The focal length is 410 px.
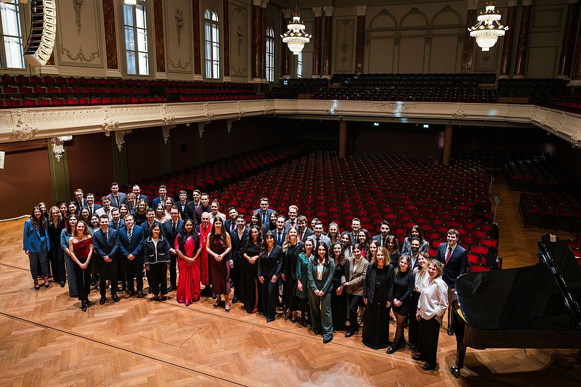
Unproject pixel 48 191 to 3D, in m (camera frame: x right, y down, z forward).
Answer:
(-6.79, -0.07, 11.48)

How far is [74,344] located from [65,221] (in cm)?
200

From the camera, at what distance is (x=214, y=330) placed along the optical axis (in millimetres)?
5387

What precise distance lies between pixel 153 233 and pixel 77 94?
6832mm

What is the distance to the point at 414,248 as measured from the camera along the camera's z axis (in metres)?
5.30

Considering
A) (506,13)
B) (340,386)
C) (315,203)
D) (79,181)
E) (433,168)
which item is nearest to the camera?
(340,386)

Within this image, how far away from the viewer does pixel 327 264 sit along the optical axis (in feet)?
16.4

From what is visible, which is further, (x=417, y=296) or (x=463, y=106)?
(x=463, y=106)

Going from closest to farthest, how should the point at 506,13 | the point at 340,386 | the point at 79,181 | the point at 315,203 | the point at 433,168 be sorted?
the point at 340,386 < the point at 315,203 < the point at 79,181 < the point at 433,168 < the point at 506,13

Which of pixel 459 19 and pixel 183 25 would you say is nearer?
pixel 183 25

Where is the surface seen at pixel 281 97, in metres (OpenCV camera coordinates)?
(-0.41, -4.51, 19.27)

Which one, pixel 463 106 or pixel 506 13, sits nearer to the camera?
pixel 463 106

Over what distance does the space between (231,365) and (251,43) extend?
62.1 ft

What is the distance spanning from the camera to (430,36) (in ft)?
72.2

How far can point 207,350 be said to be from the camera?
495cm

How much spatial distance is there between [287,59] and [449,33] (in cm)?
894

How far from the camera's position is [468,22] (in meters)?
20.7

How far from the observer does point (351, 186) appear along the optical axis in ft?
39.1

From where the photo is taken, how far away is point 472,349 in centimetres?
507

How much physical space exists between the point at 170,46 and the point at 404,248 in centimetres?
1384

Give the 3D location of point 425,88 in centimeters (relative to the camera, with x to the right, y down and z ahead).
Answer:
(631, -489, 1908)

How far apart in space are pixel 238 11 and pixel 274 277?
17711 millimetres

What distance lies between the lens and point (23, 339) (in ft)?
16.8
